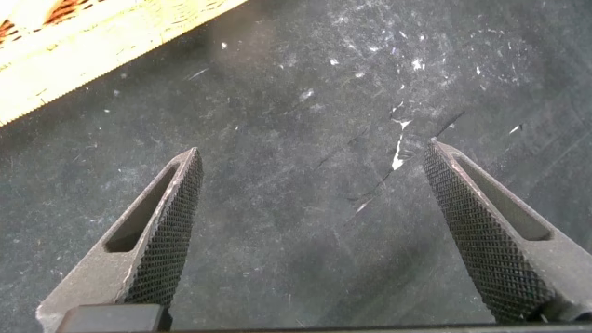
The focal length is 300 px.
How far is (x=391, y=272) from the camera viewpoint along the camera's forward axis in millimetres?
289

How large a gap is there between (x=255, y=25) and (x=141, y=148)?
0.15 m

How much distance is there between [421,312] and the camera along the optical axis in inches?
11.49

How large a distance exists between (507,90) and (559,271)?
34.9 centimetres

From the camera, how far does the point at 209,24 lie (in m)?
0.28

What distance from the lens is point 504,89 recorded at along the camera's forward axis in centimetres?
34.4

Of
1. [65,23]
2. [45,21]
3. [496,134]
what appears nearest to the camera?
[65,23]

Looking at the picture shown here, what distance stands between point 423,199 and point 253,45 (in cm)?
22.5

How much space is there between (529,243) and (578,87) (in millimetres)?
423

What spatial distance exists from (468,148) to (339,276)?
0.19 metres

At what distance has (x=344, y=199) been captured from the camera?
0.29 metres

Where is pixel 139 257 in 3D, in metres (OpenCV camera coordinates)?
(-0.038, 0.022, 0.072)

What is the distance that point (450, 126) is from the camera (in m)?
0.32

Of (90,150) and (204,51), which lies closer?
(90,150)

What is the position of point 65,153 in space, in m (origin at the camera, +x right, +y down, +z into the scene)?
(-0.187, -0.011, 0.237)

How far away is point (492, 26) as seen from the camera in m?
0.35

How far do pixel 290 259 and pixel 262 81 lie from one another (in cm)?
16.6

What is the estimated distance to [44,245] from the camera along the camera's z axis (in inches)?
8.91

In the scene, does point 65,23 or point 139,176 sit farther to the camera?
point 139,176

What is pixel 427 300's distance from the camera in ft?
0.97

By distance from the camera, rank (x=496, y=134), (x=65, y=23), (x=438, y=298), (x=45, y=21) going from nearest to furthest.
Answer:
(x=65, y=23)
(x=45, y=21)
(x=438, y=298)
(x=496, y=134)

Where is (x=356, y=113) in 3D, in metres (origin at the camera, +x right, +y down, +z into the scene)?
(0.059, -0.052, 0.298)

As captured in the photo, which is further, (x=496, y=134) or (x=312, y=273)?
(x=496, y=134)
